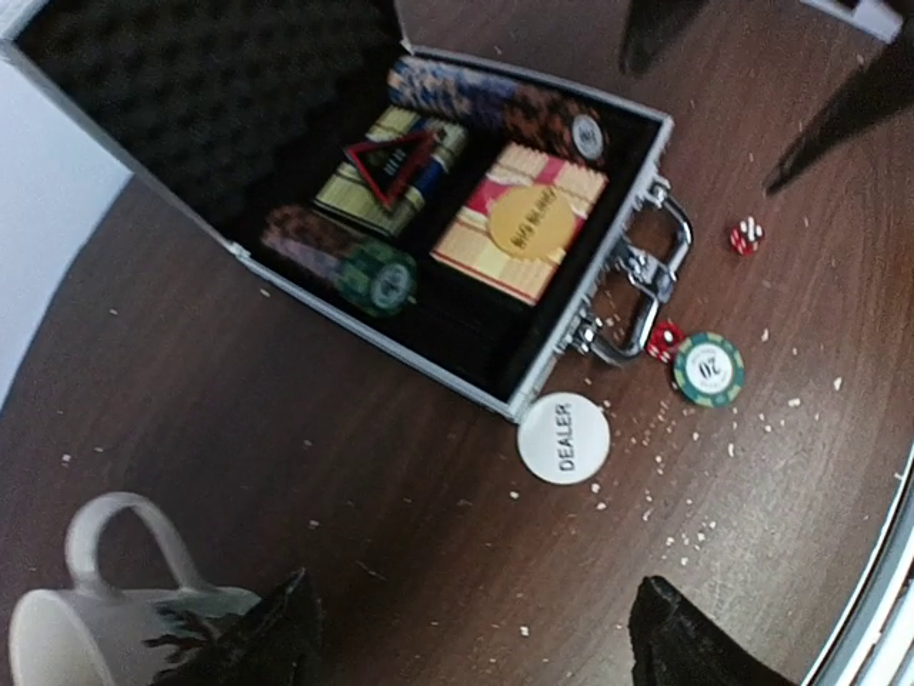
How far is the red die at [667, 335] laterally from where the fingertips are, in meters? right: 0.103 meters
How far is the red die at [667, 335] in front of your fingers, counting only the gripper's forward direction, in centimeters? 16.5 centimeters
